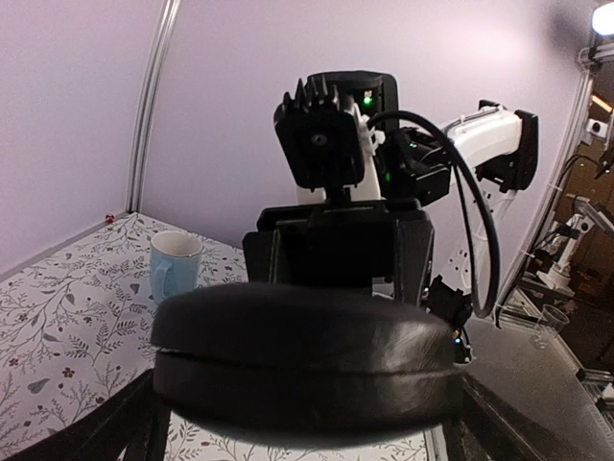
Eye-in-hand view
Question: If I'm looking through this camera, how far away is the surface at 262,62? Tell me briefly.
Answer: 67.0 centimetres or so.

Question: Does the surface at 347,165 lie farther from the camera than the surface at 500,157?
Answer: no

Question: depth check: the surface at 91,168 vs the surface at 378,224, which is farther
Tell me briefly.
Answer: The surface at 91,168 lies farther out.

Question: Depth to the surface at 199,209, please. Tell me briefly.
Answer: Maybe 79.9 centimetres.

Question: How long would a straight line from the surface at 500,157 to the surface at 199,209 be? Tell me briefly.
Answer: 67.7 centimetres

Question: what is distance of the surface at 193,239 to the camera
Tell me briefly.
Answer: The depth is 50.3 centimetres.

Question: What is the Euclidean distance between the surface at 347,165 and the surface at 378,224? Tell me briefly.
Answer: I get 4.0 centimetres.

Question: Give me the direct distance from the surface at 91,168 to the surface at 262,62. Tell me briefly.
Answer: About 45.0 centimetres, straight-line.

